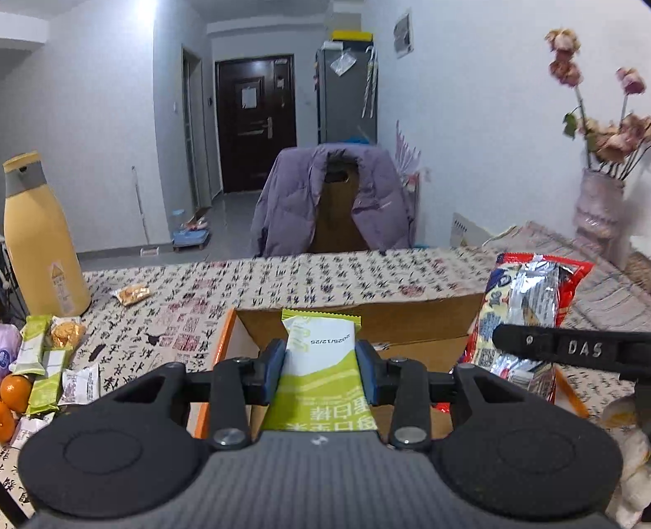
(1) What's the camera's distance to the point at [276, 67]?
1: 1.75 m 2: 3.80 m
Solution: 2
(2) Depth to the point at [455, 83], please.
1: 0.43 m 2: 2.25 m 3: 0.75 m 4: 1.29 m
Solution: 4
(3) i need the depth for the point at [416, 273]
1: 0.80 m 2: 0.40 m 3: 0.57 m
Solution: 3
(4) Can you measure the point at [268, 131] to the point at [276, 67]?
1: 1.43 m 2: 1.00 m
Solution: 2
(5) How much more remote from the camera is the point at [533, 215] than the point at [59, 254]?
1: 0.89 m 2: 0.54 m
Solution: 2
